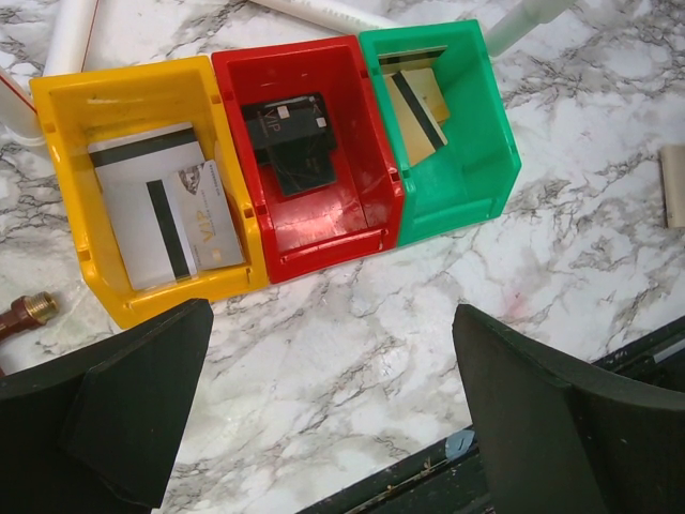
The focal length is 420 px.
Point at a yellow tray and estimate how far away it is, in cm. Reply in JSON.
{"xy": [89, 107], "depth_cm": 30.4}
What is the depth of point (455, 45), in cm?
39.0
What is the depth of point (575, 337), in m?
0.478
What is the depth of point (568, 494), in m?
0.072
